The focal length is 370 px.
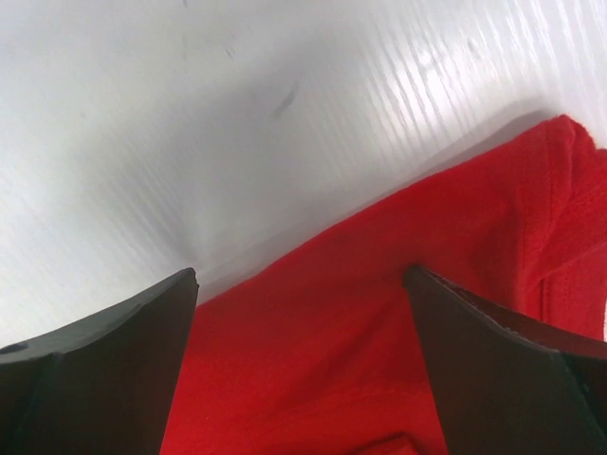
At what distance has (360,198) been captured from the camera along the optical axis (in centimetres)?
14.8

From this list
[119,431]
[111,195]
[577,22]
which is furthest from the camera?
[111,195]

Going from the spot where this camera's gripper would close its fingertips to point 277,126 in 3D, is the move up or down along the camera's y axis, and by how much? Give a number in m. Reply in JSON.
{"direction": "up", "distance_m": 0.058}

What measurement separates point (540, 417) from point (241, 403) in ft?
0.431

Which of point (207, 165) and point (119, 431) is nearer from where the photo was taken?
point (119, 431)

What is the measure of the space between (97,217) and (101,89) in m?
0.052

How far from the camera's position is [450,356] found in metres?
0.107

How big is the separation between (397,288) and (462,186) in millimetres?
48

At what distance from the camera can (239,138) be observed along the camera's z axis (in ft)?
0.461

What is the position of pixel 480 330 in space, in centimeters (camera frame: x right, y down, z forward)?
(4.3, 2.4, 8.9)

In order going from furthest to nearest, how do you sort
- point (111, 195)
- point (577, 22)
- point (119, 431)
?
point (111, 195) > point (577, 22) > point (119, 431)

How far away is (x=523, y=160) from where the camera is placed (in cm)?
13.7

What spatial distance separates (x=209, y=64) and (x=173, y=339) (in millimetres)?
97

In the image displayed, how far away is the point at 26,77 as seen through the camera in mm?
137

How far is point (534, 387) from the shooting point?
0.224ft

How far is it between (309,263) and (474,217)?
6.8 centimetres

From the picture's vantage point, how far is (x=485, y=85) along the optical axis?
0.434ft

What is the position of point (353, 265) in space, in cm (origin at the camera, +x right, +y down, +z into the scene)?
(2.1, 1.3, 15.2)

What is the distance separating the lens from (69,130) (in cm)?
14.3

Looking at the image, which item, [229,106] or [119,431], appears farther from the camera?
[229,106]

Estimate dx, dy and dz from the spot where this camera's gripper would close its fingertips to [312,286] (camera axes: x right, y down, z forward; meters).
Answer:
(0.006, 0.005, 0.006)

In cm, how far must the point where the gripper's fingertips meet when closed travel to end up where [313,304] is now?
1.6

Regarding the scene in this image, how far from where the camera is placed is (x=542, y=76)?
13.0 cm

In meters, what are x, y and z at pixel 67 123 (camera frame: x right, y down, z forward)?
(-0.091, -0.042, 0.142)

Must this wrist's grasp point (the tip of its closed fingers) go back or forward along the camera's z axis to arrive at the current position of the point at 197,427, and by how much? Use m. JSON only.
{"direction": "forward", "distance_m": 0.024}

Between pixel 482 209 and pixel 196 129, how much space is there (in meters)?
0.114
